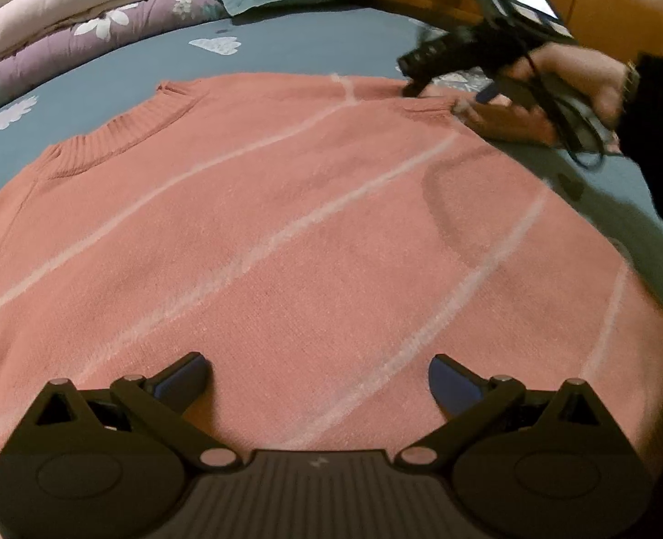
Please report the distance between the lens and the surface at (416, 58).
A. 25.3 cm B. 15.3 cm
A
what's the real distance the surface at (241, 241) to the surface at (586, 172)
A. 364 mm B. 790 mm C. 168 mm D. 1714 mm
A
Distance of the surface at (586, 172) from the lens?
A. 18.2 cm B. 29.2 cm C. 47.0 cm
B
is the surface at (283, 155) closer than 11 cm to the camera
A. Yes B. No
B
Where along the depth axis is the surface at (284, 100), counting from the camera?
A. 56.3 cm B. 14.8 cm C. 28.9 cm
C
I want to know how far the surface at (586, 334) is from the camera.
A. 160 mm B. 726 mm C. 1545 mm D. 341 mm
A
